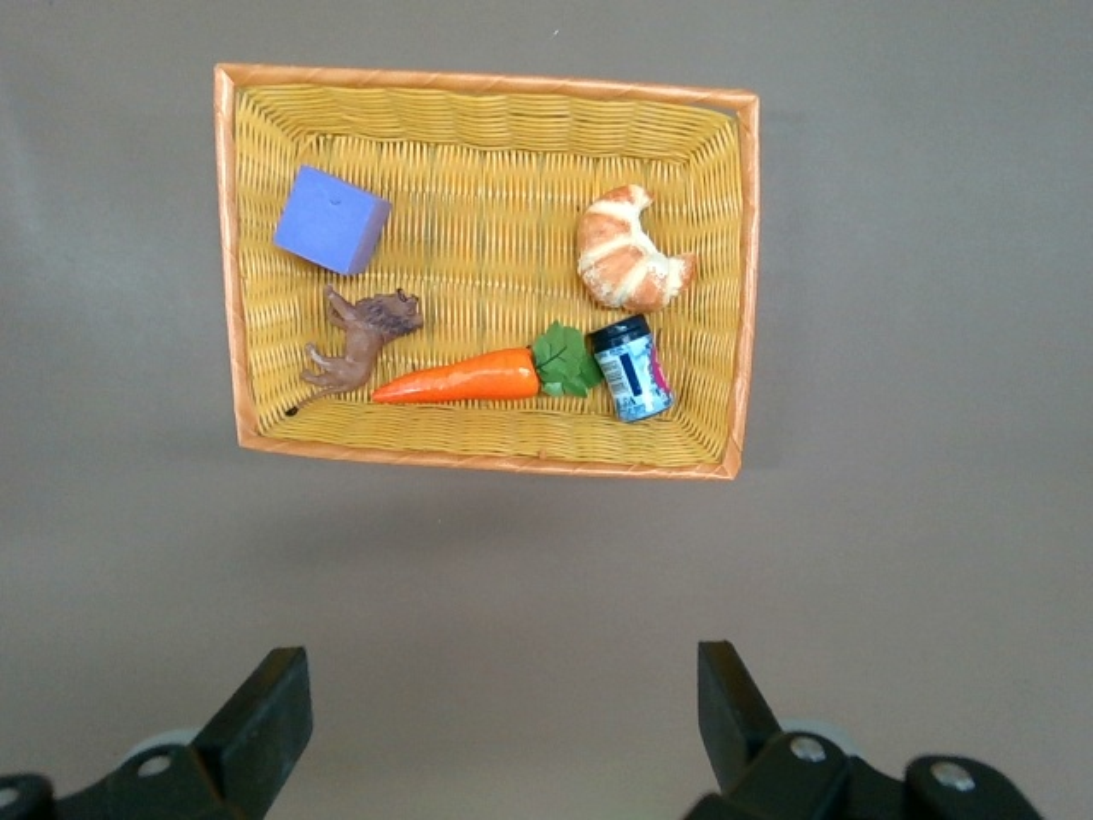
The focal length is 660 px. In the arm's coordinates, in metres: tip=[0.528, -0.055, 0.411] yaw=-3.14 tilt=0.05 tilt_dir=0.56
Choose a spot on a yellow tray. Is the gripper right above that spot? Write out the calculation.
Yellow tray: at (492, 441)
Going straight down, the gripper lands at: (555, 416)
Error right in the image: about -0.049 m
Error up in the image: about -0.016 m
Image right, in the arm's axes = (cos(yaw), sin(yaw)) = (cos(-3.14), sin(-3.14)) = (-1.000, -0.002)
Image up, in the arm's axes = (-sin(yaw), cos(yaw)) = (0.002, -1.000)
Move = error right * image right + error up * image up = -0.049 * (-1.000, -0.002) + (-0.016) * (0.002, -1.000) = (0.049, 0.016) m
Target = tip + move = (0.528, -0.055) + (0.049, 0.016) = (0.577, -0.039) m
Distance to move = sqrt(0.049^2 + 0.016^2) = 0.052 m
Lined up (within 0.02 m)? 0.052 >= 0.02, so no
